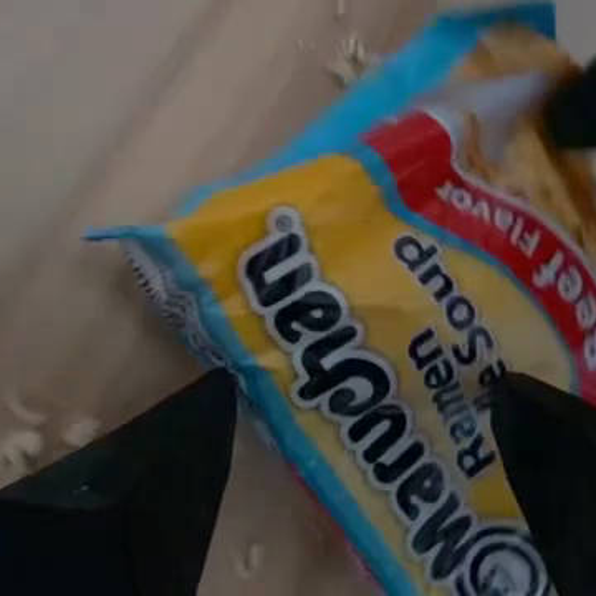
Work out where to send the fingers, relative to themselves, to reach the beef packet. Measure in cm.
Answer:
The fingertips need to go 1.4 cm right, 1.9 cm up and 0.4 cm back.
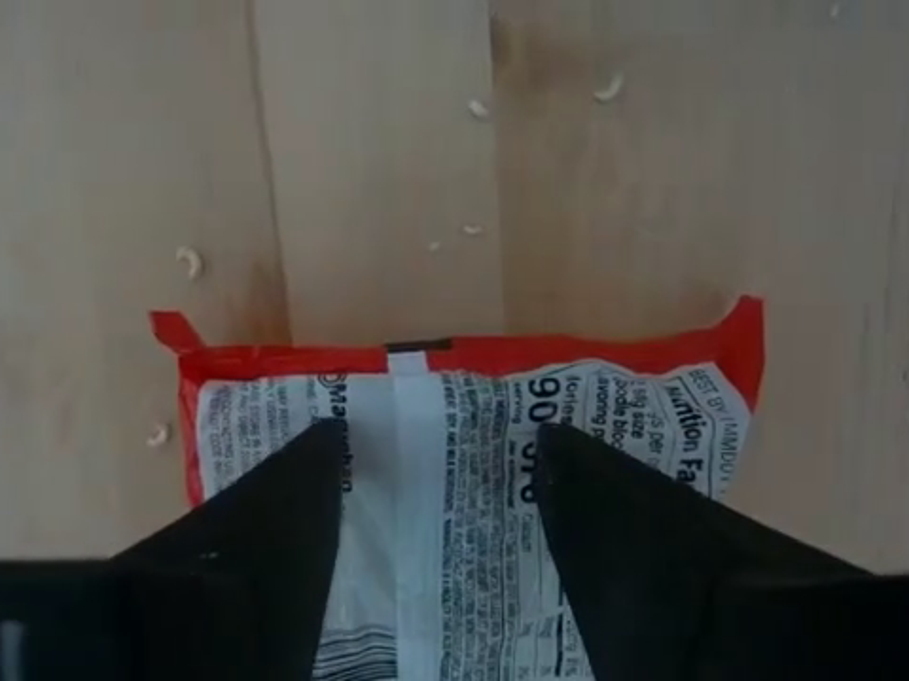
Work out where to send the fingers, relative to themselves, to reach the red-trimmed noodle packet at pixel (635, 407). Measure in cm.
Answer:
The fingertips need to go 3.2 cm right, 0.9 cm up and 0.1 cm forward.
